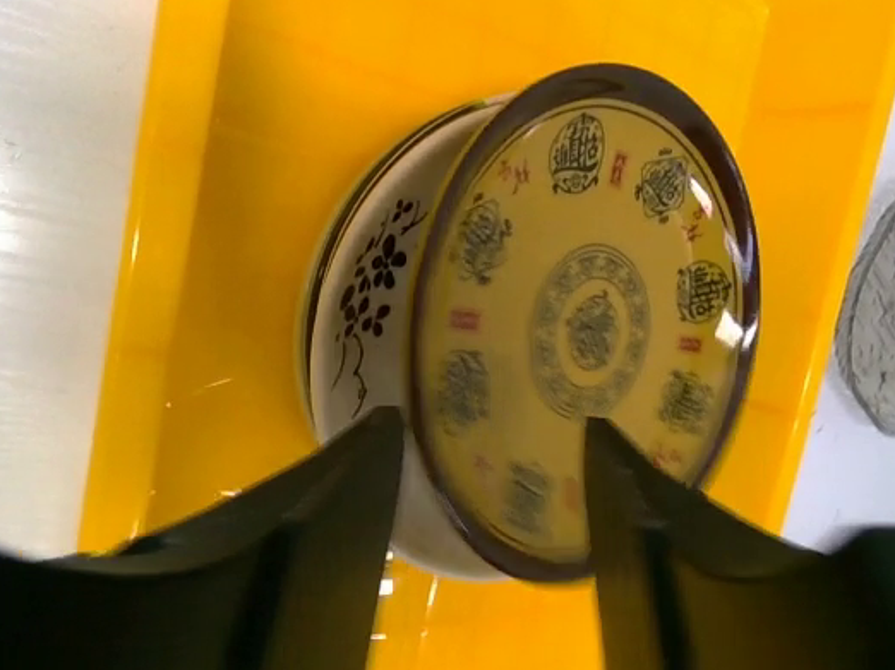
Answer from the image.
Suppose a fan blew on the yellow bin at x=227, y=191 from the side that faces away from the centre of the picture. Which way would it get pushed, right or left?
Right.

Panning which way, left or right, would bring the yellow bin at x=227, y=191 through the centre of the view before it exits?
Left.

